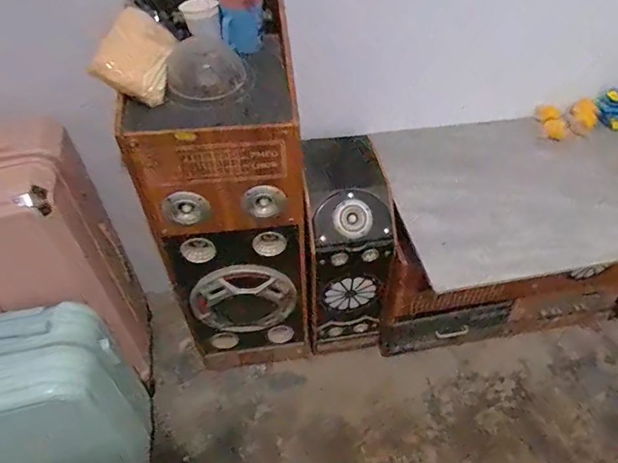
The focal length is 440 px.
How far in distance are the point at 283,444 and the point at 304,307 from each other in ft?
1.340

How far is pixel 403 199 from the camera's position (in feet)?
3.740

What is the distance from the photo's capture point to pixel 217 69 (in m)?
0.824

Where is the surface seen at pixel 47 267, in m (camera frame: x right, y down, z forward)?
(-0.531, 0.073, 0.948)

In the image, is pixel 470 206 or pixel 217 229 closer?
pixel 217 229

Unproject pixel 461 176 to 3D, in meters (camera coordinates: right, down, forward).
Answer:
(0.415, -0.150, 1.165)

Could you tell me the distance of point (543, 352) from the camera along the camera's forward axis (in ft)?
4.849

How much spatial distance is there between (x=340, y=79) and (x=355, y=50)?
0.291 feet

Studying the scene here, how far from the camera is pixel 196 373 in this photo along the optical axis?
55.26 inches

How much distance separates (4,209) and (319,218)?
619 mm

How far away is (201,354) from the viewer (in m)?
1.413

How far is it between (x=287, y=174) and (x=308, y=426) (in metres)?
0.802

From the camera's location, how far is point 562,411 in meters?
1.354

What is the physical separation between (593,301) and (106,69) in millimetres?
1535

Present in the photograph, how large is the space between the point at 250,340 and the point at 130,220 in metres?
0.515

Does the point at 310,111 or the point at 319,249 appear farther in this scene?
the point at 310,111

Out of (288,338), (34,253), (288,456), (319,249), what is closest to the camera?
(34,253)

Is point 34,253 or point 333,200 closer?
point 34,253

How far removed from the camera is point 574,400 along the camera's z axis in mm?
1376

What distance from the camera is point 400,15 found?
3.699ft

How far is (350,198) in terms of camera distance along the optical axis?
1079 millimetres

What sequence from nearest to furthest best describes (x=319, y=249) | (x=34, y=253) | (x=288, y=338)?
(x=34, y=253) < (x=319, y=249) < (x=288, y=338)

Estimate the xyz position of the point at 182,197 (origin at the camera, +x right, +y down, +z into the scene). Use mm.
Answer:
(-248, -67, 896)
